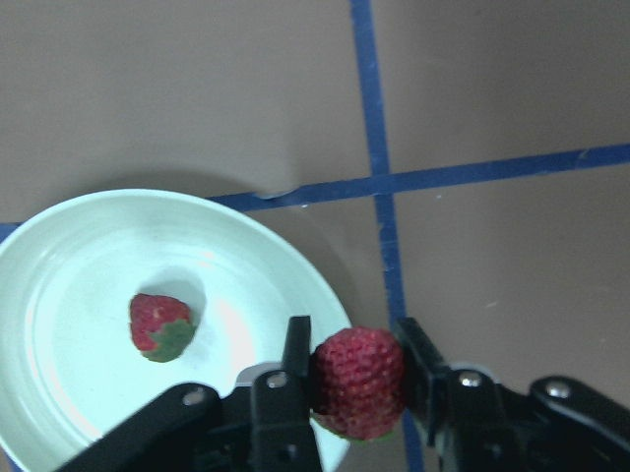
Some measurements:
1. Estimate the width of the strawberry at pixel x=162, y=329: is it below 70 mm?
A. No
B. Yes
B
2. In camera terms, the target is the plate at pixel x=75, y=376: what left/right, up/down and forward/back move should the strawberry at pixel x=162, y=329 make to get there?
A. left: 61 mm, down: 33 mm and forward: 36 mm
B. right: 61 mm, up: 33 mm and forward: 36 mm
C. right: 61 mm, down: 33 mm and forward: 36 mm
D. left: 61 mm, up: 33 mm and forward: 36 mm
A
